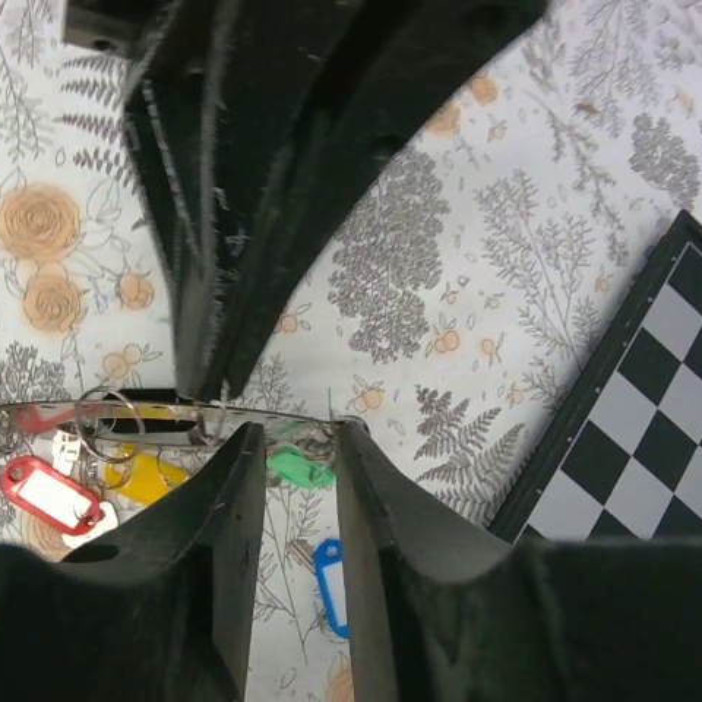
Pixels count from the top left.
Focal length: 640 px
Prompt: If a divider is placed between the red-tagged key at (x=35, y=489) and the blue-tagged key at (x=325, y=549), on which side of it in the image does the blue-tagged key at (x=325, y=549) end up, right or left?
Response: right

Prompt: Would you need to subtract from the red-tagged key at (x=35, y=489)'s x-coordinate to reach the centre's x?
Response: no

